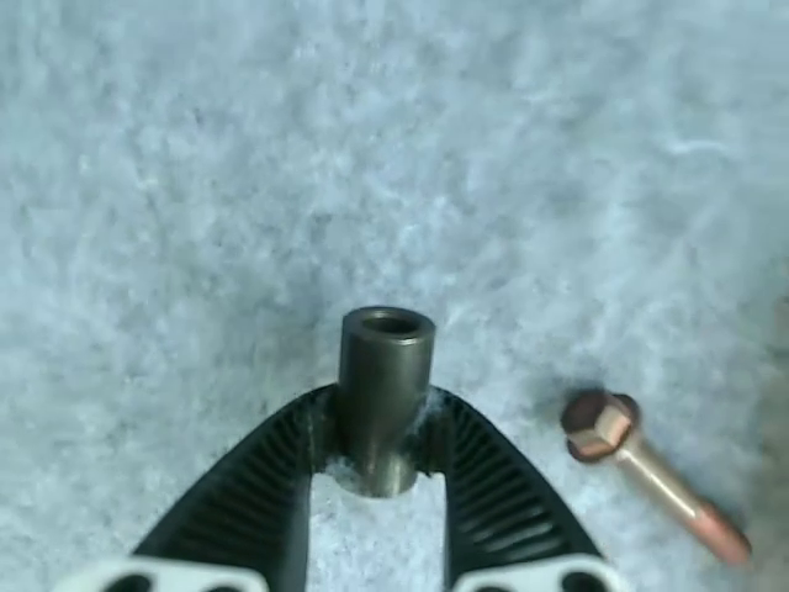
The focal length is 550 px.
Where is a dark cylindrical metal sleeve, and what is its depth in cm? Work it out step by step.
Pixel: (387, 342)
Edges: (373, 496), (390, 307)
Size in the image = sqrt((390 - 373)^2 + (496 - 307)^2) = 190 px
Actual size ≈ 3.9 cm
Distance from the camera = focal length * actual size / size in the image = 550 * 3.9 / 190 = 11.3 cm
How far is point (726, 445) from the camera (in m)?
0.150
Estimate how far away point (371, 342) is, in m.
0.104
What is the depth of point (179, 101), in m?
0.116
